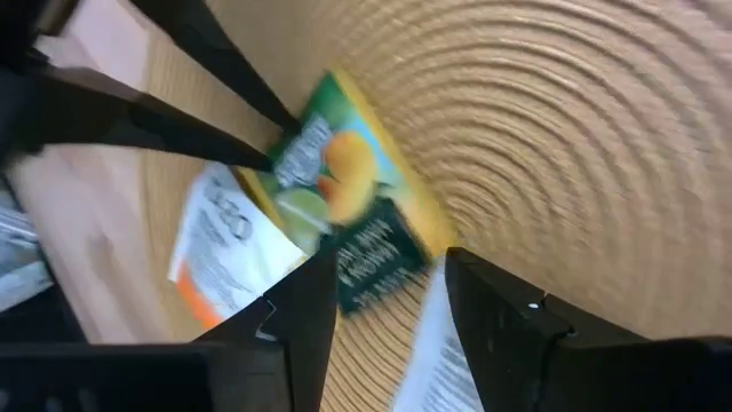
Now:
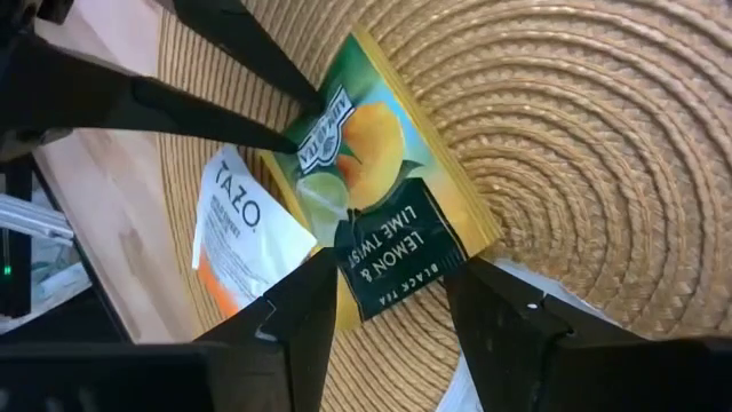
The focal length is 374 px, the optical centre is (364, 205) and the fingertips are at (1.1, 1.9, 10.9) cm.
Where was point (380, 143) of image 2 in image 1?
[355, 167]
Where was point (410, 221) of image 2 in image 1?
[386, 234]
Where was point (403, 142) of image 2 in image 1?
[375, 166]
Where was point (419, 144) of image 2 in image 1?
[389, 168]
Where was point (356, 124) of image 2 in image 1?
[334, 149]
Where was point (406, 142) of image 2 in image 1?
[378, 166]
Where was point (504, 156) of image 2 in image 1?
[461, 178]
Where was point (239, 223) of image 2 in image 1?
[227, 236]
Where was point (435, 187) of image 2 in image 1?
[403, 205]
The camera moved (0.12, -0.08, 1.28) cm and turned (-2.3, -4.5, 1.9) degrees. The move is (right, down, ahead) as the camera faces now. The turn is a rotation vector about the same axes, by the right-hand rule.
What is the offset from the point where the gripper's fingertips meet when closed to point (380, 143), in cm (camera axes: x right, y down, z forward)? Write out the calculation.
In image 1: (355, 167)
Lens distortion: small
Without the rotation = (355, 167) rotated by (2.3, 4.5, -1.9) degrees = (383, 152)
Parallax in y = 152 - 143 = 9 px, too small to triangulate
Depth: about 10.8 cm
Right of the camera = (x - centre x) * depth / focal length = (380 - 364) * 10.8 / 374 = 0.5 cm
Down from the camera = (y - centre y) * depth / focal length = (143 - 205) * 10.8 / 374 = -1.8 cm
From the fingertips = (right, down, depth) - fingertips = (0.5, -1.8, 10.8) - (1.1, 1.9, 10.9) = (-0.6, -3.7, -0.1) cm
Is that point where the fingertips would close? no
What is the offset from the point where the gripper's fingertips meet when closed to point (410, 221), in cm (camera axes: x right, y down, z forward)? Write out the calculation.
In image 1: (386, 234)
Lens distortion: small
Without the rotation = (386, 234) rotated by (2.3, 4.5, -1.9) degrees = (416, 218)
Parallax in x = 416 - 410 = 6 px, too small to triangulate
Depth: about 10.5 cm
Right of the camera = (x - centre x) * depth / focal length = (410 - 364) * 10.5 / 374 = 1.3 cm
Down from the camera = (y - centre y) * depth / focal length = (221 - 205) * 10.5 / 374 = 0.4 cm
From the fingertips = (right, down, depth) - fingertips = (1.3, 0.4, 10.5) - (1.1, 1.9, 10.9) = (0.2, -1.5, -0.4) cm
Is that point where the fingertips would close? maybe
